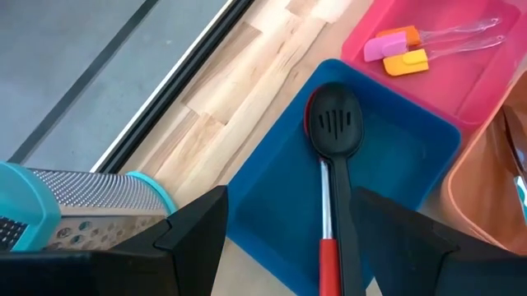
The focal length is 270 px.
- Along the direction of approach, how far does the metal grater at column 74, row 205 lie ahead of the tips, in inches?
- Projected onto the approach axis, the distance from the fingertips to the metal grater at column 74, row 205 comes to 4.4 inches.
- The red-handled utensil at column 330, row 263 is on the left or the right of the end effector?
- Measured against the claw, the red-handled utensil at column 330, row 263 lies right.
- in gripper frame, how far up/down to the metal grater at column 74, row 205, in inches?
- The TCP, moving up or down in the gripper frame to center on the metal grater at column 74, row 205, needs to go 2.9 inches down.
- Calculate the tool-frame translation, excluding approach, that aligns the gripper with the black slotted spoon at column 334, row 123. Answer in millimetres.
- To line the gripper up with the black slotted spoon at column 334, row 123 in its own frame, it should move 79 millimetres to the right and 31 millimetres down.
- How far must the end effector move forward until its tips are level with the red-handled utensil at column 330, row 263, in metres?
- The forward offset of the red-handled utensil at column 330, row 263 from the gripper's fingertips along the gripper's axis is 0.120 metres.
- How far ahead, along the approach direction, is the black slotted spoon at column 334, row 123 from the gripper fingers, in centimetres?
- The forward offset of the black slotted spoon at column 334, row 123 from the gripper's fingertips along the gripper's axis is 24.5 centimetres.
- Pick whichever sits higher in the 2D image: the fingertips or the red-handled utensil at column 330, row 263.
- In the 2D image, the fingertips appear higher than the red-handled utensil at column 330, row 263.
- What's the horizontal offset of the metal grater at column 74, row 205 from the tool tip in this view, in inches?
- Seen from the wrist camera, the metal grater at column 74, row 205 is offset from the fingertips by 7.3 inches to the left.
